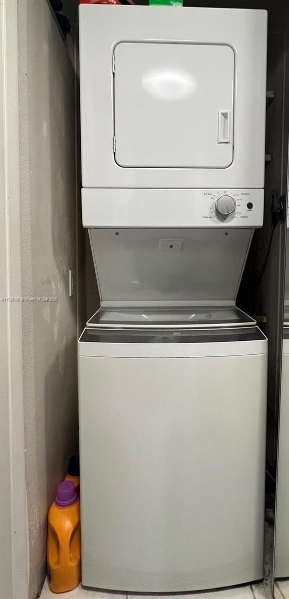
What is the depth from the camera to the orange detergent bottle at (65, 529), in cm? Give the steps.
Edge pixels: (64, 480), (64, 592)
Actual size parallel to the image plane: about 37.9 cm
Size in pixels = 592 - 480 = 112 px
Focal length: about 340 px
Distance from the camera = focal length * actual size / size in pixels = 340 * 37.9 / 112 = 115.1 cm
